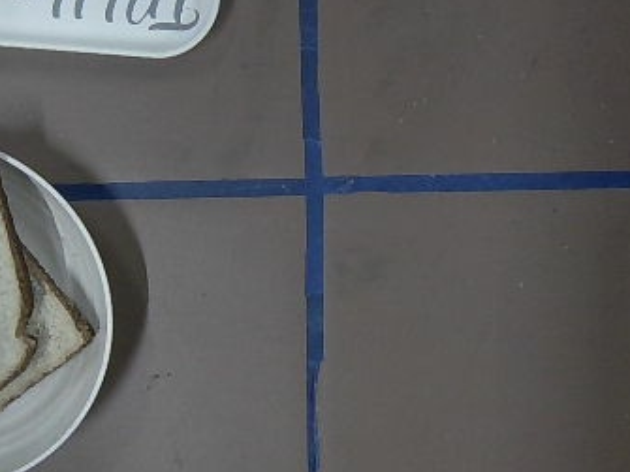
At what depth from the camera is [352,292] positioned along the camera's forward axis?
0.503 meters

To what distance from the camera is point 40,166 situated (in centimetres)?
49.2

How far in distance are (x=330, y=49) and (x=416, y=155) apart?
0.076 metres

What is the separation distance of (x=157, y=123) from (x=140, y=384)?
15.3 centimetres

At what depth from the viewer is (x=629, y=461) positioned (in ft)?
1.704

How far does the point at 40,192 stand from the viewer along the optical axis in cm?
48.9

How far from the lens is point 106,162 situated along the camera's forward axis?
0.491m

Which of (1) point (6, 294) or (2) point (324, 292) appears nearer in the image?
(1) point (6, 294)

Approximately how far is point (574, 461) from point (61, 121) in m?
0.356

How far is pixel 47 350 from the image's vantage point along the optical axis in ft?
1.592

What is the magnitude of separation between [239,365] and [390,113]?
0.169m

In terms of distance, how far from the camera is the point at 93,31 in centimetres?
47.8

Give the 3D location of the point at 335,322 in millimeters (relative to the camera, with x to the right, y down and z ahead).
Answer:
(12, 50, 506)

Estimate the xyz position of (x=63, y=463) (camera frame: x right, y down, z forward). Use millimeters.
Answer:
(-149, 135, 519)

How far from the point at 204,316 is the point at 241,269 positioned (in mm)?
35

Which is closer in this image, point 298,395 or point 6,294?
point 6,294

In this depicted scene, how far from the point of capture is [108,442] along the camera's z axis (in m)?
0.517

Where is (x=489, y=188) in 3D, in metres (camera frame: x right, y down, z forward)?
(0.098, -0.027, 0.494)

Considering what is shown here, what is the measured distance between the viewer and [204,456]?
0.518 metres

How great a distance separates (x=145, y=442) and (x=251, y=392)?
0.229ft
